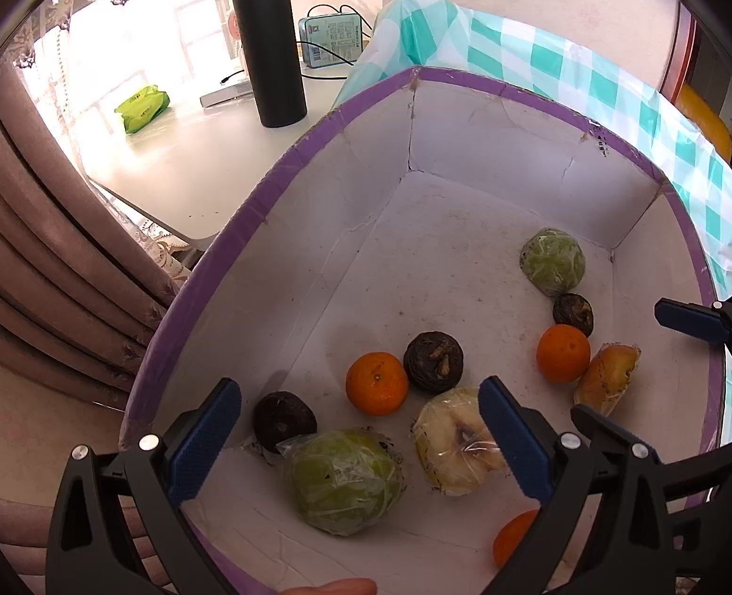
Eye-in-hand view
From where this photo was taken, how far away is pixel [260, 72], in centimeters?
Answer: 24.9 cm.
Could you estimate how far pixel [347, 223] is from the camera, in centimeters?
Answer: 20.7 cm.
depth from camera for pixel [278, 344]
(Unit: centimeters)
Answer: 17.4 cm.
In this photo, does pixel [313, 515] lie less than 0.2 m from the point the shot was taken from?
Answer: Yes.
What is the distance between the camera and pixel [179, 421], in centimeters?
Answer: 7.1 cm.
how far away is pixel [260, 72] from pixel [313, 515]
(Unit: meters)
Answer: 0.410 m.
